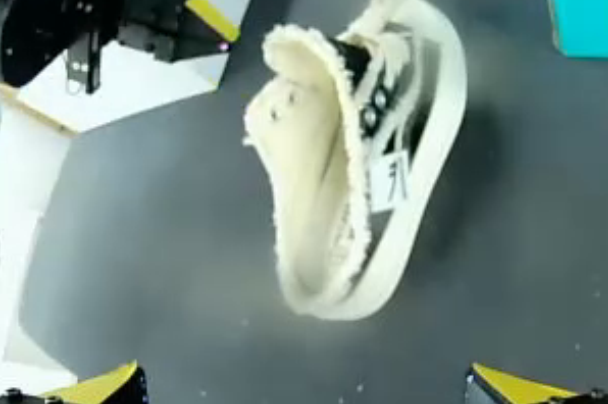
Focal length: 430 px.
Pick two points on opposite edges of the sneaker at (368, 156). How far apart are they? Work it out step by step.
Real span ≈ 13.5 cm
Edge pixels: (245, 125), (437, 174)
Apparent span = √((437 - 245)² + (174 - 125)²) = 198 px
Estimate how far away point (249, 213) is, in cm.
39.0
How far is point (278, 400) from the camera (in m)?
0.31
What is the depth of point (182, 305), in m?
0.40
